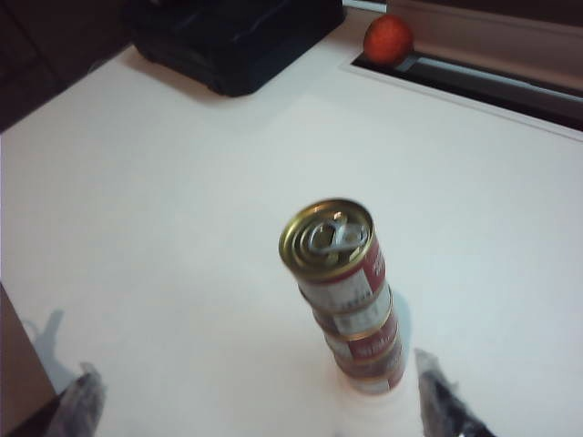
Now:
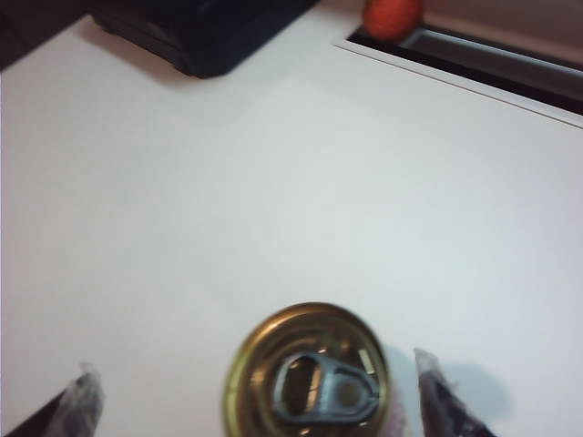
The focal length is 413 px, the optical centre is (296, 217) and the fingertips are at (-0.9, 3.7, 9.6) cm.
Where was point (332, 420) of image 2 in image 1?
[340, 247]
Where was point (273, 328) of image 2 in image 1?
[310, 212]
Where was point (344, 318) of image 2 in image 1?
[349, 206]
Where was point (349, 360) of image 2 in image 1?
[351, 222]
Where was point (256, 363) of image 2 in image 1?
[298, 230]
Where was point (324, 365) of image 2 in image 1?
[337, 226]
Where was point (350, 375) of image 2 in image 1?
[352, 229]
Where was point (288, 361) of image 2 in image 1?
[316, 227]
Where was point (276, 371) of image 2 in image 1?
[310, 232]
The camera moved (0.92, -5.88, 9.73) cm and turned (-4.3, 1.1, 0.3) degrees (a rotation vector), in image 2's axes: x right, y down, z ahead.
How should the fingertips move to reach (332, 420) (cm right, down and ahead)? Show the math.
In image 1: (340, 247)
Lens distortion: small
With the camera's turn undone = (340, 247) rotated by (4.3, -1.1, -0.3) degrees = (332, 216)
Shift in y = 216 - 420 = -204 px
Pixels from centre = 216 - 217 = -1 px
Depth = (focal length * move down - pixels from centre * move ahead) / shift = (413 * (-5.88) - (-1) * 9.73) / (-204) = (-2428.44 - (-9.73)) / (-204) = -2418.71 / (-204) = 11.9 cm
Right of the camera = (x - centre x) * depth / focal length = (332 - 296) * 11.9 / 413 = 1.0 cm
Down from the camera = (y - centre y) * depth / focal length = (420 - 217) * 11.9 / 413 = 5.8 cm
From the fingertips = (right, down, depth) - fingertips = (1.0, 5.8, 11.9) - (-0.9, 3.7, 9.6) = (1.9, 2.1, 2.3) cm
Between the fingers? no
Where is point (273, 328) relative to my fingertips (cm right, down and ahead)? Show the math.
In image 1: (310, 212)
Lens distortion: small
With the camera's turn undone = (310, 212) rotated by (4.3, -1.1, -0.3) degrees = (302, 181)
Shift in y = 181 - 328 = -147 px
Pixels from centre = 181 - 217 = -36 px
Depth = (focal length * move down - pixels from centre * move ahead) / shift = (413 * (-5.88) - (-36) * 9.73) / (-147) = (-2428.44 - (-350.28)) / (-147) = -2078.16 / (-147) = 14.1 cm
Right of the camera = (x - centre x) * depth / focal length = (273 - 296) * 14.1 / 413 = -0.8 cm
Down from the camera = (y - centre y) * depth / focal length = (328 - 217) * 14.1 / 413 = 3.8 cm
From the fingertips = (right, down, depth) - fingertips = (-0.8, 3.8, 14.1) - (-0.9, 3.7, 9.6) = (0.1, 0.1, 4.5) cm
Between the fingers? no
